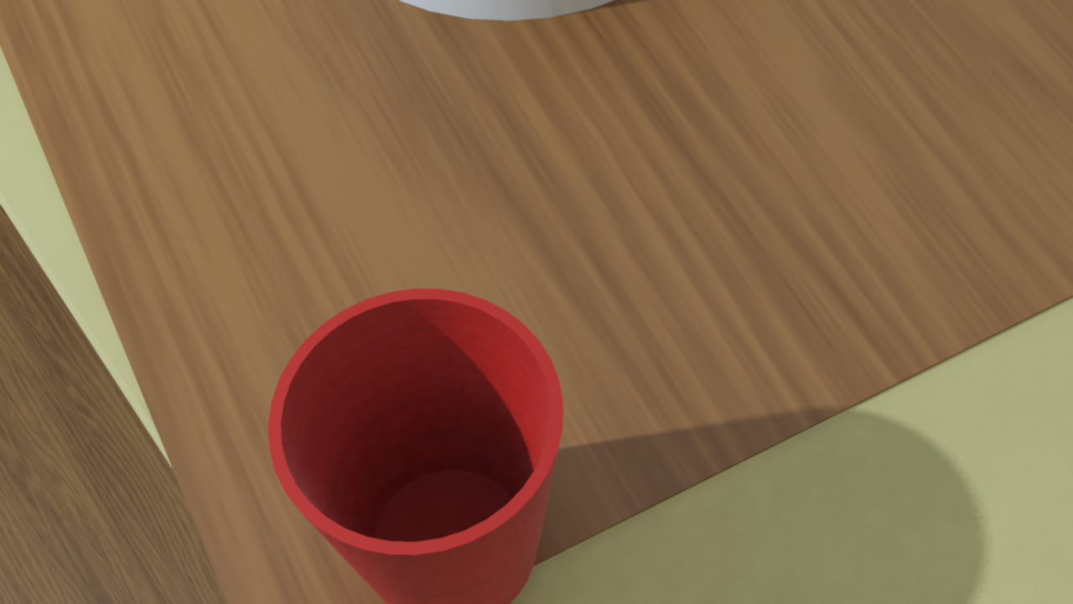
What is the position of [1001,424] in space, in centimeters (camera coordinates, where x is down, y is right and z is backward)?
(3.5, 13.4, -41.5)

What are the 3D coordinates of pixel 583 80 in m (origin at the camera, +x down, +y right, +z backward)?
(-0.075, 0.016, -0.487)

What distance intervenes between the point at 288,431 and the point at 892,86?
0.809 feet

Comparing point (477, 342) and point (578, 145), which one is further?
point (578, 145)

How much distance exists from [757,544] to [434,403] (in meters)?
0.098

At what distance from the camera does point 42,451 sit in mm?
1363

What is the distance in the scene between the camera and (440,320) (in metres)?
0.356

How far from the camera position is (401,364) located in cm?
36.9

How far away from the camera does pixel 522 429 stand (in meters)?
0.371

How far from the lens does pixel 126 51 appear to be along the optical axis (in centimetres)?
50.4

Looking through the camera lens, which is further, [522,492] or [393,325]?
[393,325]

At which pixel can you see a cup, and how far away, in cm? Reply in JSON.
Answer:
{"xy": [422, 444], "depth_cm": 39.8}

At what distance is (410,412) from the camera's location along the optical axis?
0.385m

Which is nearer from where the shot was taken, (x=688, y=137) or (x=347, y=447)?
(x=347, y=447)

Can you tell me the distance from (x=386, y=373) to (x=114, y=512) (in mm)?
1034

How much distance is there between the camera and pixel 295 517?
41.0 centimetres

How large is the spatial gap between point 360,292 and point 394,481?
0.071 metres

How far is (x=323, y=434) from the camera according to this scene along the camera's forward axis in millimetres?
361
